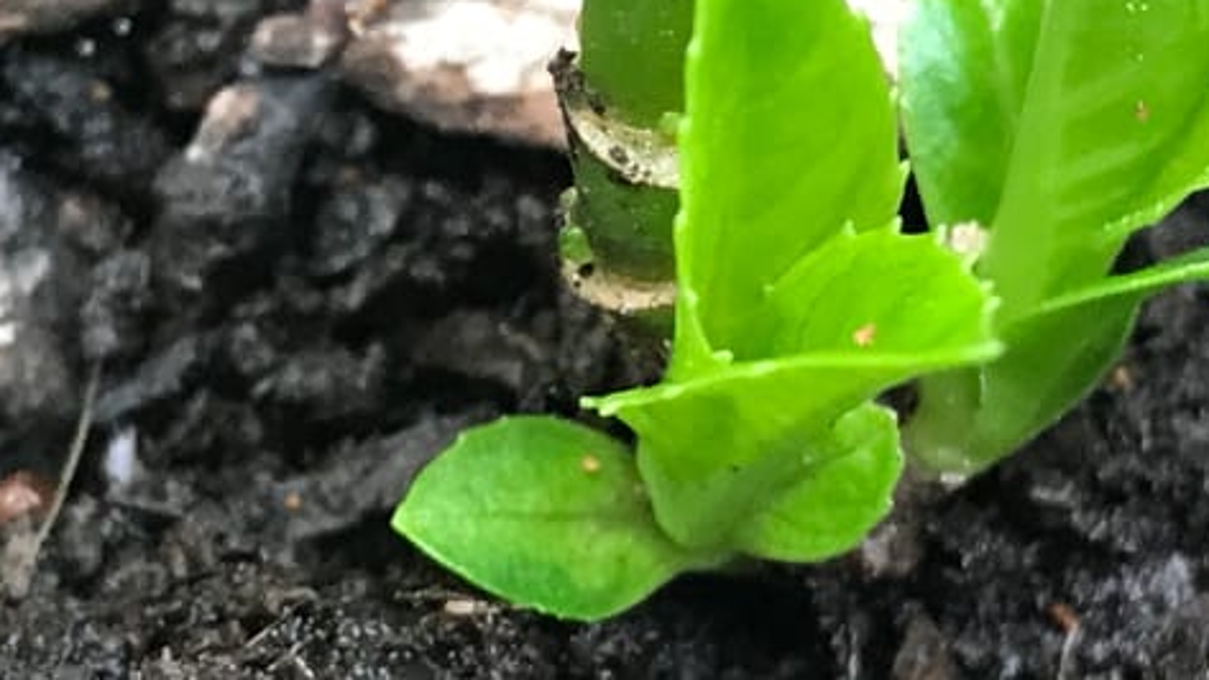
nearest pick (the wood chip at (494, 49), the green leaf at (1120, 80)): The green leaf.
